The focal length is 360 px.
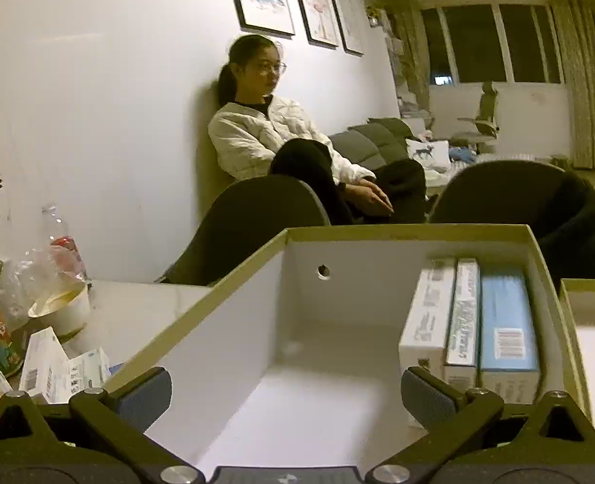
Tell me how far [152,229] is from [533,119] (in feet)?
14.07

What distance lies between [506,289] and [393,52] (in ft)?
13.24

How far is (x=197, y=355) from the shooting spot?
0.26 meters

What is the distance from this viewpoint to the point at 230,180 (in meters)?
1.29

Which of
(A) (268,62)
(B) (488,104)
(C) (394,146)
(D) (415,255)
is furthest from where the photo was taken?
(B) (488,104)

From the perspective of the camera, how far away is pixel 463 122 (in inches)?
150.11

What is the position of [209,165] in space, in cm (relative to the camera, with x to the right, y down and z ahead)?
(-30.3, -27.1, 122.5)

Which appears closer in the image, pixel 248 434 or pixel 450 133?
pixel 248 434

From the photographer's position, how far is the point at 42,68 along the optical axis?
65.6 cm

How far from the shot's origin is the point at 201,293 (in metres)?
0.55

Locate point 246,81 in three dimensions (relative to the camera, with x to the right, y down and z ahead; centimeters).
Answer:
(-16.9, -55.4, 115.2)

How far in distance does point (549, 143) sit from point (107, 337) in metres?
4.61

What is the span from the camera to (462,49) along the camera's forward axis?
3.66m

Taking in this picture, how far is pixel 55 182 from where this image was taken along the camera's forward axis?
724mm

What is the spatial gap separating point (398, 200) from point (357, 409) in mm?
952

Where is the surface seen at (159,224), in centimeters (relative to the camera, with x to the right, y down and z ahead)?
(-41.1, -5.9, 102.7)

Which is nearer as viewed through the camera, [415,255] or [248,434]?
[248,434]

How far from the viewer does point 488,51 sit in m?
3.54

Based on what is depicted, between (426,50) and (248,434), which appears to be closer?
(248,434)

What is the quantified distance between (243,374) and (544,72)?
4.81m

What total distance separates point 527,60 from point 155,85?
4.35 m

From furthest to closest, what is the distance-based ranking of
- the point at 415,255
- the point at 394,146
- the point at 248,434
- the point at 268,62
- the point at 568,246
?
the point at 394,146
the point at 268,62
the point at 568,246
the point at 415,255
the point at 248,434

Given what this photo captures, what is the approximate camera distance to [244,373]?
0.31m
